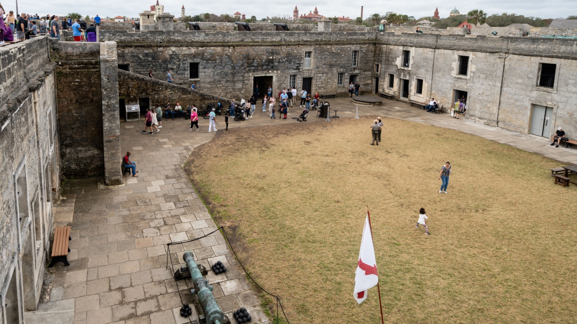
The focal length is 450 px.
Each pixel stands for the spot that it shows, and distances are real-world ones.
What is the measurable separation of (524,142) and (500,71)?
4686mm

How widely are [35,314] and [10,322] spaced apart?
1.54 metres

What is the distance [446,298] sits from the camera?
402 inches

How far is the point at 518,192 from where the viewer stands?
16.5 m

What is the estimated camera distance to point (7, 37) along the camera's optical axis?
1269cm

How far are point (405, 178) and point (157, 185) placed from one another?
370 inches

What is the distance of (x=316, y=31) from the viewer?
3353 cm

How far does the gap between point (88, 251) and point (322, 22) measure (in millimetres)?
26970

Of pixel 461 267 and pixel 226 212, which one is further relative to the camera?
pixel 226 212

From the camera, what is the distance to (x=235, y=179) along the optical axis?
56.5 feet

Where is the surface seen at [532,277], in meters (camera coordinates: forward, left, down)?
(11.09, -5.94, 2.82)

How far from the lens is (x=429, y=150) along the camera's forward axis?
21.5m

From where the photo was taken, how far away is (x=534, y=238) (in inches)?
516

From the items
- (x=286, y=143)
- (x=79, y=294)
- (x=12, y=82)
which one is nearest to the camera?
(x=12, y=82)

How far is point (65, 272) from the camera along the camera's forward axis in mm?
10875

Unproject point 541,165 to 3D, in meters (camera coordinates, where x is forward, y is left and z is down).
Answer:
(19.58, -10.92, 0.15)

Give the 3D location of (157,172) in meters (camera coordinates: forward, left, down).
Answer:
(17.72, 5.10, 0.41)

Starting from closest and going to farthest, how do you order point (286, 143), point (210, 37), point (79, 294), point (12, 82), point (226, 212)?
1. point (12, 82)
2. point (79, 294)
3. point (226, 212)
4. point (286, 143)
5. point (210, 37)

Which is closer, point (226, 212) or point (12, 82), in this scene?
point (12, 82)

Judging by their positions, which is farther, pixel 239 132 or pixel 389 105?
pixel 389 105

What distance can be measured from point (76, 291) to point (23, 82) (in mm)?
4696

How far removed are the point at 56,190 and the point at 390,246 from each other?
10427mm

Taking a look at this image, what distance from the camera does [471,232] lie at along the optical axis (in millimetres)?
13406
